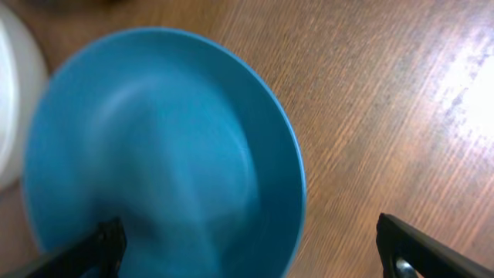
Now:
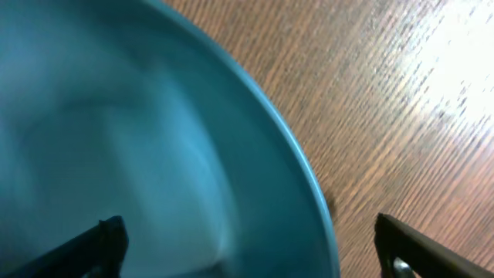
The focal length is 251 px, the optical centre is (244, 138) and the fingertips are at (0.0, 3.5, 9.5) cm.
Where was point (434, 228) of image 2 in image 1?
[384, 180]
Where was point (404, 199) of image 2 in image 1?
[361, 160]
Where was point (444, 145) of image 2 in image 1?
[381, 123]
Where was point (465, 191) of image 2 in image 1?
[400, 153]
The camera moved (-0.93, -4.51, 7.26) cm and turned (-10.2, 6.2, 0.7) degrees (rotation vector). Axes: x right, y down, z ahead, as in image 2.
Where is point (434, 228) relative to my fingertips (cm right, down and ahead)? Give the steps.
Same point in image 1: (384, 180)
Lens distortion: small
With the camera's turn undone = (384, 180) rotated by (10.2, -6.2, -0.7) degrees = (349, 132)
Shift in y = 132 - 228 = -96 px
Pixels from centre = 132 - 138 = -6 px
Depth = (focal length * move down - pixels from centre * move ahead) / shift = (251 * (-4.51) - (-6) * 7.26) / (-96) = (-1132.01 - (-43.56)) / (-96) = -1088.45 / (-96) = 11.3 cm
Right of the camera = (x - centre x) * depth / focal length = (434 - 244) * 11.3 / 251 = 8.6 cm
Down from the camera = (y - centre y) * depth / focal length = (228 - 138) * 11.3 / 251 = 4.1 cm
From the fingertips = (right, down, depth) - fingertips = (8.6, 4.1, 11.3) - (0.0, 3.5, 9.5) = (8.6, 0.6, 1.8) cm
Would closing now pinch that exact spot? no
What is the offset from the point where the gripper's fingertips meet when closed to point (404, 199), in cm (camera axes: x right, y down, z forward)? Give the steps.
Same point in image 1: (361, 160)
Lens distortion: small
With the camera's turn undone = (361, 160) rotated by (10.2, -6.2, -0.7) degrees = (329, 114)
Shift in y = 114 - 199 = -85 px
Pixels from centre = 114 - 138 = -24 px
Depth = (focal length * move down - pixels from centre * move ahead) / shift = (251 * (-4.51) - (-24) * 7.26) / (-85) = (-1132.01 - (-174.24)) / (-85) = -957.77 / (-85) = 11.3 cm
Right of the camera = (x - centre x) * depth / focal length = (404 - 244) * 11.3 / 251 = 7.2 cm
Down from the camera = (y - centre y) * depth / focal length = (199 - 138) * 11.3 / 251 = 2.7 cm
From the fingertips = (right, down, depth) - fingertips = (7.2, 2.7, 11.3) - (0.0, 3.5, 9.5) = (7.2, -0.8, 1.8) cm
Would closing now pinch that exact spot? no
